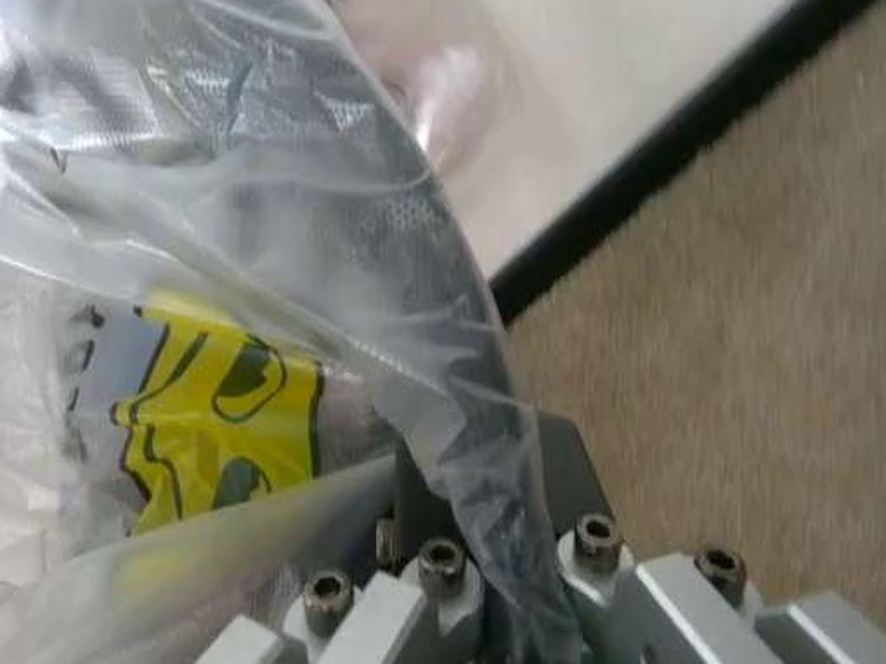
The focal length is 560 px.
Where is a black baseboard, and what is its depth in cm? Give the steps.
Position in the image: (781, 54)
Endpoints: (669, 118), (698, 151)
Size in pixels = sqrt((698 - 669)^2 + (151 - 118)^2) = 44 px
True size: about 3.9 cm
Depth = focal length * true size / size in pixels = 560 * 3.9 / 44 = 49.6 cm
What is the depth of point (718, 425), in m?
0.426
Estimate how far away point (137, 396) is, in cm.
14.0
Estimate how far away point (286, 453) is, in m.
0.134
